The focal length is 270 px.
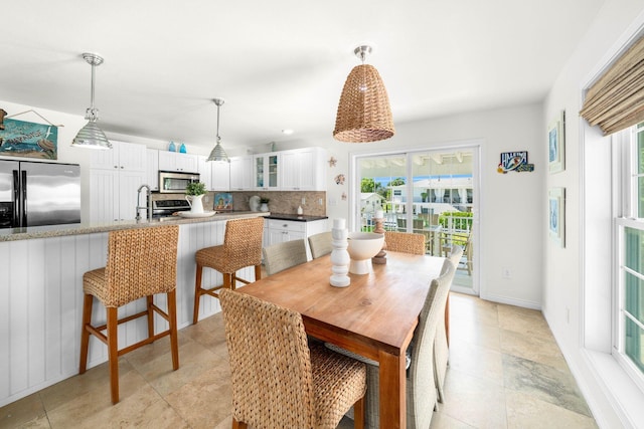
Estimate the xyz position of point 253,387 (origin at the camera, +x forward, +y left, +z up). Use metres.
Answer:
(1.02, 0.26, -0.66)

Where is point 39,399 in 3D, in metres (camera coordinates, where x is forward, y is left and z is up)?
(1.64, 1.74, -1.14)

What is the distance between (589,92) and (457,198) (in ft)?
6.22

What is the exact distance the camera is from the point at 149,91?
2.69 meters

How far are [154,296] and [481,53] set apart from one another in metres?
3.22

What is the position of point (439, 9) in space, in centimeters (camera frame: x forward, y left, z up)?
(149, -66, 115)

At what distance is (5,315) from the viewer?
1.59 meters

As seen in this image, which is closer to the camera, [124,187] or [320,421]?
[320,421]

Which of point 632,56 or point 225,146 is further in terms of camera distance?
point 225,146

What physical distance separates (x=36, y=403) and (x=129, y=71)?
2.45 metres

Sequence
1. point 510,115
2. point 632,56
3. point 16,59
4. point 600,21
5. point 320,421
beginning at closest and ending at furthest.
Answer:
point 320,421 → point 632,56 → point 600,21 → point 16,59 → point 510,115

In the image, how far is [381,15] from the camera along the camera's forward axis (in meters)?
1.54

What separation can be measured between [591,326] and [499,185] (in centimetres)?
176

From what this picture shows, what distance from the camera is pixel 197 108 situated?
10.4 ft

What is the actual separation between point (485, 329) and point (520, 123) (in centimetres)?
223

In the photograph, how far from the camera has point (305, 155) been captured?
4348 millimetres

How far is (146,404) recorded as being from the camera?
5.30 ft

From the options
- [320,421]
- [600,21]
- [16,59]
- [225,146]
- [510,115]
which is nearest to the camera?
[320,421]

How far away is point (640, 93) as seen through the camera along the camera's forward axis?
1.13 meters

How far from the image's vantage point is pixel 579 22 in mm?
1609

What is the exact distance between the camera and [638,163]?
1475 millimetres

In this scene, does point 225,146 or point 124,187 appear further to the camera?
point 225,146

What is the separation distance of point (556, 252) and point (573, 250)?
48 cm
